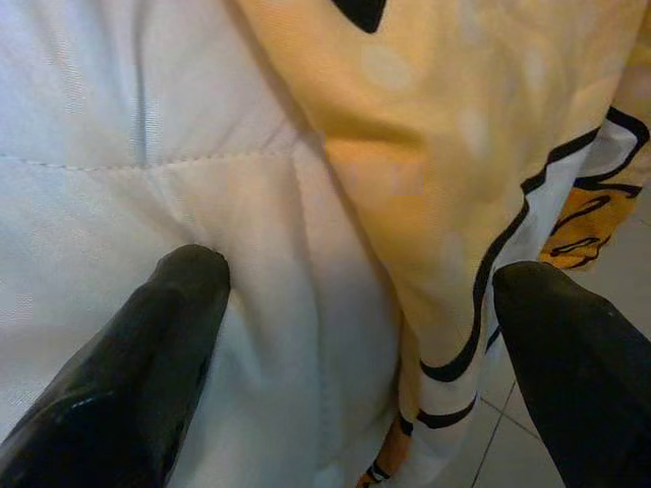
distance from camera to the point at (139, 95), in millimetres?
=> approx. 85 mm
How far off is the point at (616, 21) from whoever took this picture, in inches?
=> approx. 5.3 in
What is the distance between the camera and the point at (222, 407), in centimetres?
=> approx. 9.6 cm
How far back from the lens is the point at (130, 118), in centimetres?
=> approx. 8.6 cm
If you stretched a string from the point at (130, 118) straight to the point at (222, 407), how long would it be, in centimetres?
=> approx. 6.7 cm
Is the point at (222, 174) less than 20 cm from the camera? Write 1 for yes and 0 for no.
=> 1
